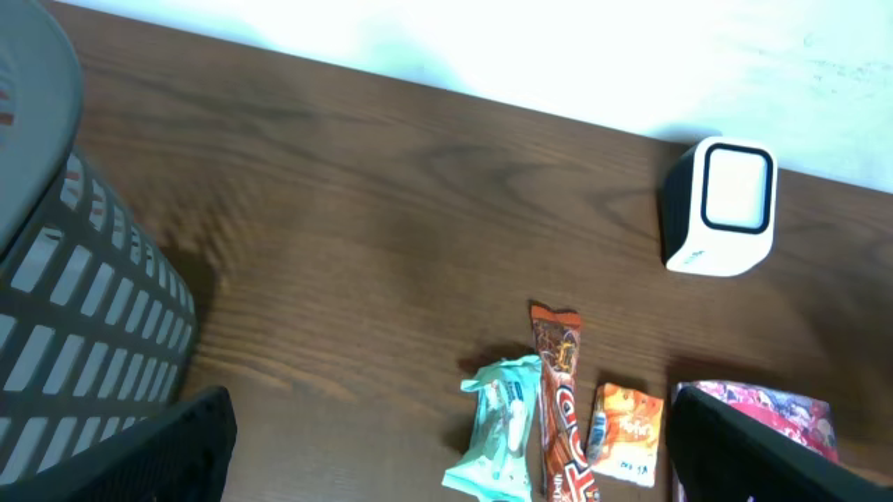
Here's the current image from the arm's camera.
- How far in front of the end effector tip, along its axis, is the pale green packet (cm)?
- About 16.7 cm.
- how far left right up down to get on the pale green packet
In cm, please.
- Right 3.1 cm and down 23.7 cm.
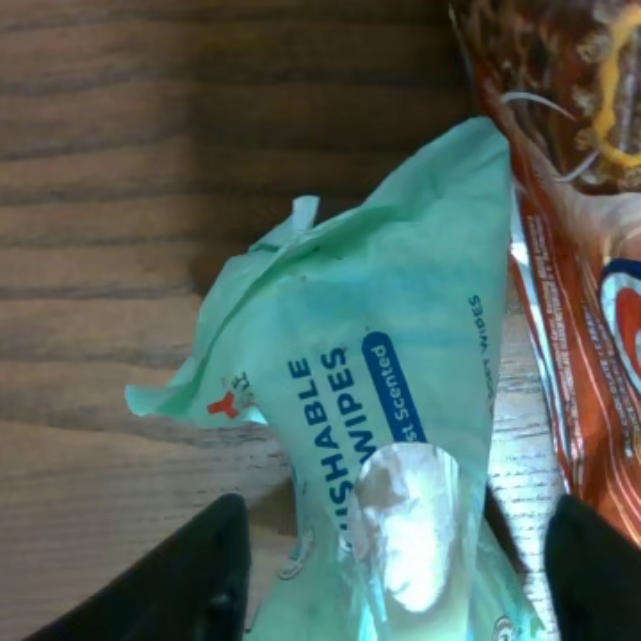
- How far in front of the end effector tip, along its axis, is the pale green packet (cm)?
- About 0.8 cm.
- how far left right up down to get on the pale green packet
In cm, please.
- Left 0.7 cm and up 2.8 cm.
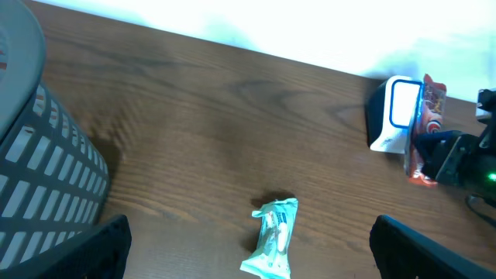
- How far in front of the end effector tip, along its axis, is the grey basket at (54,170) (cm)?
- About 11.9 cm.
- how far left right up down to get on the mint-green plastic wipes packet
In cm, please.
- Right 2.5 cm and down 23.5 cm.
